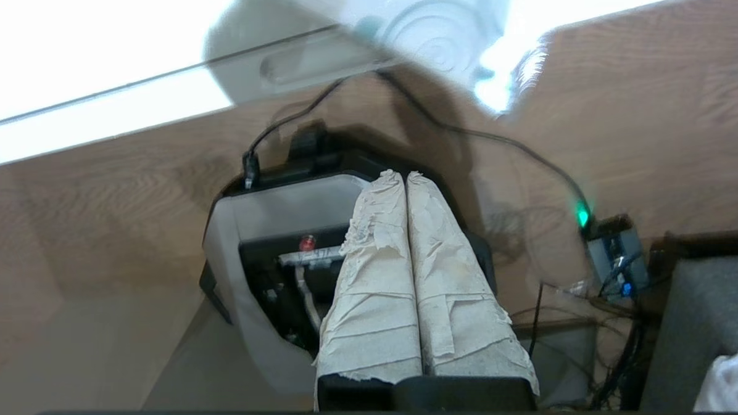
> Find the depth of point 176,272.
1165 millimetres
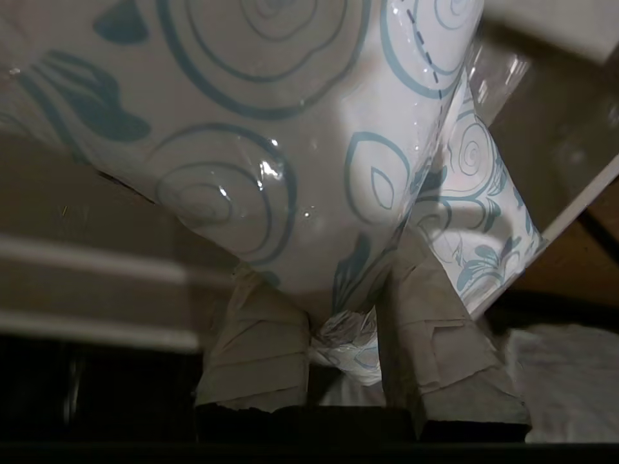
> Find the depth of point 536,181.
380 millimetres
